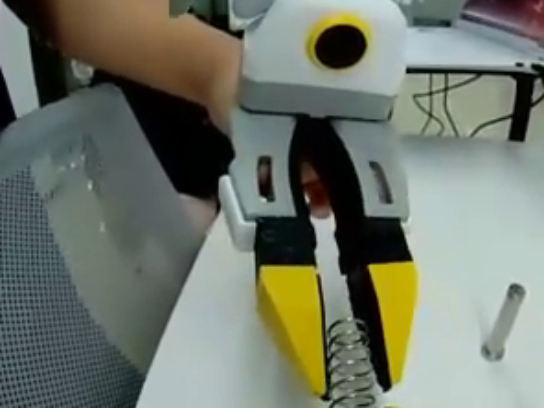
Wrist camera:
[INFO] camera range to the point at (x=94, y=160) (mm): 283
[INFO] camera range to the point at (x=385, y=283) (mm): 143
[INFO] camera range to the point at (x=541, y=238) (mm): 318
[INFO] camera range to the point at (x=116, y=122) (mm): 311
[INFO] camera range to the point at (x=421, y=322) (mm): 251
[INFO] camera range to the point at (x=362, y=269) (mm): 148
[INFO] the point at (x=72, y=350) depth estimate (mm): 216
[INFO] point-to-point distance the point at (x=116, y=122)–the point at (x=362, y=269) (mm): 254
